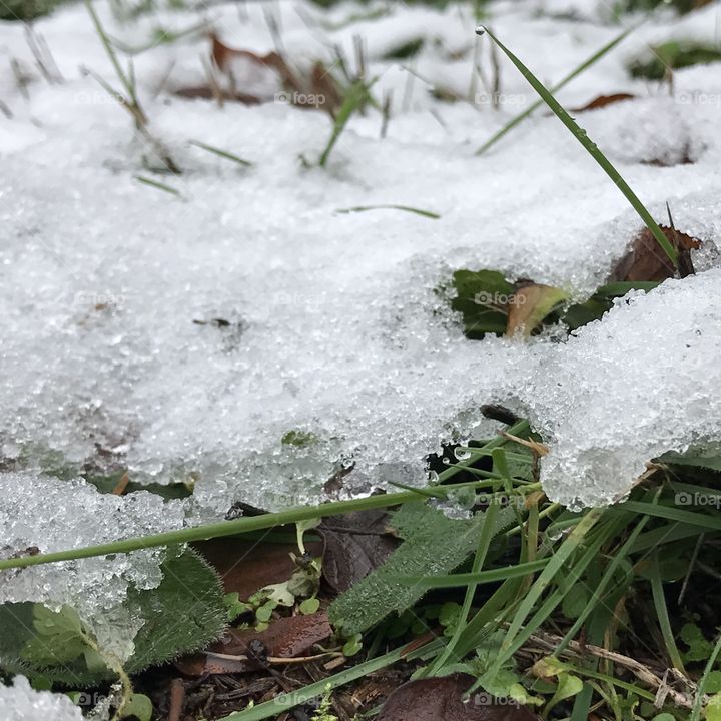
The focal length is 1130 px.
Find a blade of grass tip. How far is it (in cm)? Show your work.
Location: (590, 149)
Edge pixels: (482, 25), (676, 267)
Apparent size = √((676 − 482)² + (267 − 25)²) = 310 px
Actual size ≈ 7.5 cm
Distance = focal length × actual size ÷ apparent size = 1130 × 7.5 ÷ 310 = 27.3 cm
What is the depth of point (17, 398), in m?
0.30
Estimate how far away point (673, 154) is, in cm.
38.2
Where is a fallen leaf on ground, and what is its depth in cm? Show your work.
Location: (263, 81)
Edge pixels: (175, 91), (339, 91)
Apparent size = 339 − 175 = 164 px
Actual size ≈ 6.6 cm
Distance = focal length × actual size ÷ apparent size = 1130 × 6.6 ÷ 164 = 45.5 cm
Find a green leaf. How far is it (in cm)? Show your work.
Location: (412, 561)
Edge pixels: (335, 625), (510, 509)
Apparent size = √((510 − 335)² + (625 − 509)²) = 210 px
Actual size ≈ 4.9 cm
Distance = focal length × actual size ÷ apparent size = 1130 × 4.9 ÷ 210 = 26.4 cm
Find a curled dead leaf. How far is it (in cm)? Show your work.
Location: (655, 257)
Edge pixels: (608, 277), (700, 242)
Apparent size = √((700 − 608)² + (277 − 242)²) = 98 px
Actual size ≈ 2.6 cm
Distance = focal length × actual size ÷ apparent size = 1130 × 2.6 ÷ 98 = 30.0 cm
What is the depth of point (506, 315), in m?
0.31
